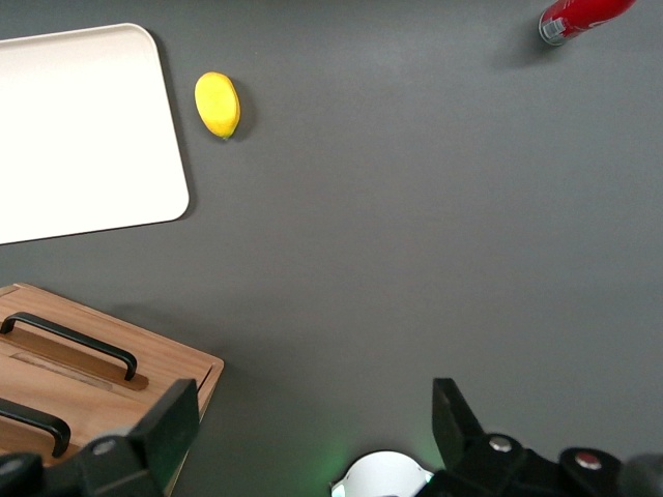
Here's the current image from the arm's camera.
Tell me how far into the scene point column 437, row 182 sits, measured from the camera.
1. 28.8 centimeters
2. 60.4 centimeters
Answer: 2
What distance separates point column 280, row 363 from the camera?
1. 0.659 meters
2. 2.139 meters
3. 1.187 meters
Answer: 1
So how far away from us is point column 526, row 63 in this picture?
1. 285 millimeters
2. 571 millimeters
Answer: 2
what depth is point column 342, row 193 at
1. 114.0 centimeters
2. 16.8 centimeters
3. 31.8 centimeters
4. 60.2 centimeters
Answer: 4
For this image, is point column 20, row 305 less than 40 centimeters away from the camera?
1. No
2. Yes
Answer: 1
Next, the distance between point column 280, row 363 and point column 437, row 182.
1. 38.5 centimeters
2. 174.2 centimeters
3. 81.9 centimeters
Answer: 1
